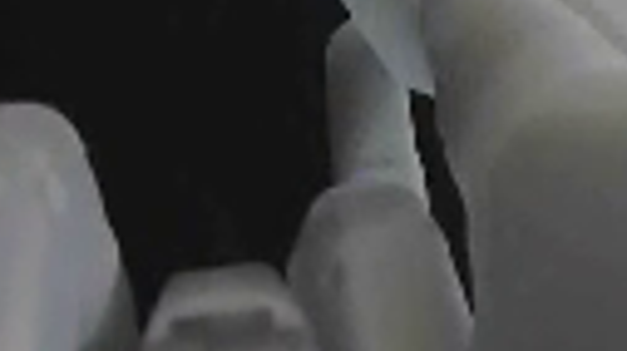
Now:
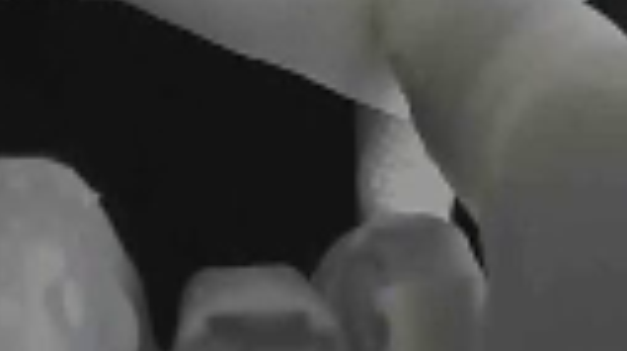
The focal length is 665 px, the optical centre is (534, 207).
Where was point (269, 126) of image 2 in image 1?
[149, 72]
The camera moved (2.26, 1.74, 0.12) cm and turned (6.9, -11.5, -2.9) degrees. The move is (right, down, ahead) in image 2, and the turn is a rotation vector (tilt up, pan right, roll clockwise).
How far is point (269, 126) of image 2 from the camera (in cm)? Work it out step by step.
Match in image 1: (149, 72)
Lens distortion: too large to triangulate
Depth by eye: about 57.6 cm
